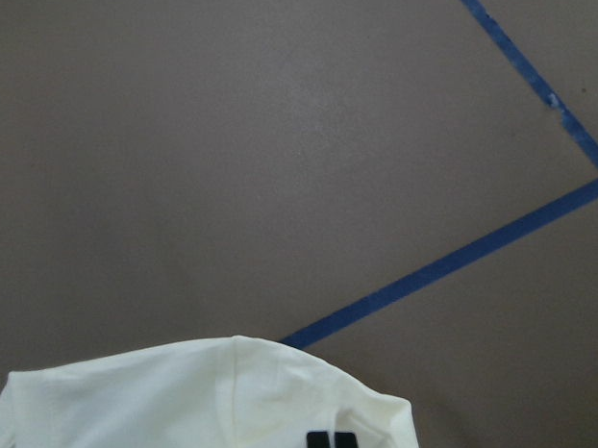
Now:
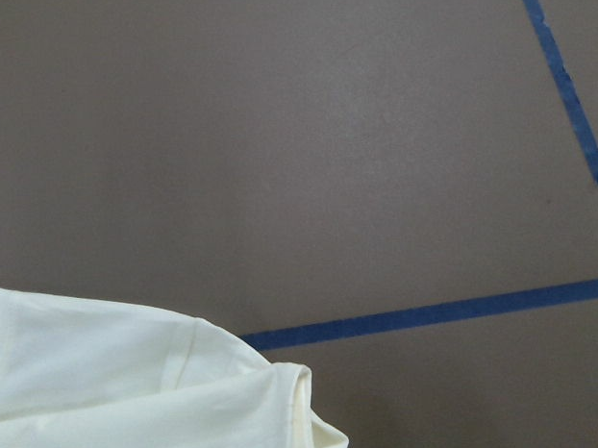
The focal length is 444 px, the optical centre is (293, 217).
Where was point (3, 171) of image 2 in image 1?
out of view
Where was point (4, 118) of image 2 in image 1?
out of view
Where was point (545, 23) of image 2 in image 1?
out of view
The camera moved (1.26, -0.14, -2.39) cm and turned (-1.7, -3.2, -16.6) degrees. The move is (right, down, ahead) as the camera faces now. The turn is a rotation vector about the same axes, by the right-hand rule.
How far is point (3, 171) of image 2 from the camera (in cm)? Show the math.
In image 1: out of view, so can't triangulate
Depth ≈ 29.1 cm
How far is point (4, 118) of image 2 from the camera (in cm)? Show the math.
In image 1: out of view, so can't triangulate
Depth ≈ 30.5 cm
